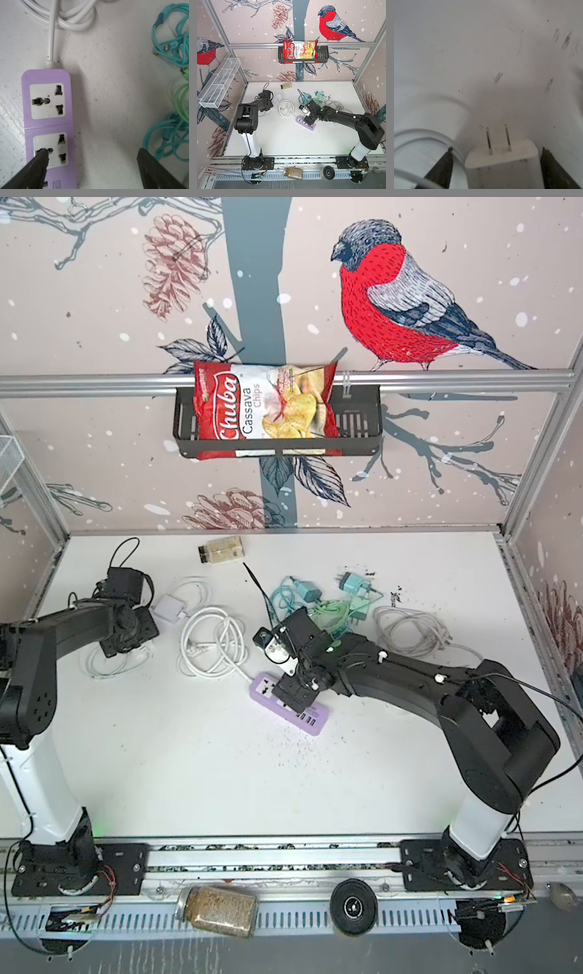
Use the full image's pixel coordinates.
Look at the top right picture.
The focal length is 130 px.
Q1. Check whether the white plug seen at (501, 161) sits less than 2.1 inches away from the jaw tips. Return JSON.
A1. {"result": true}

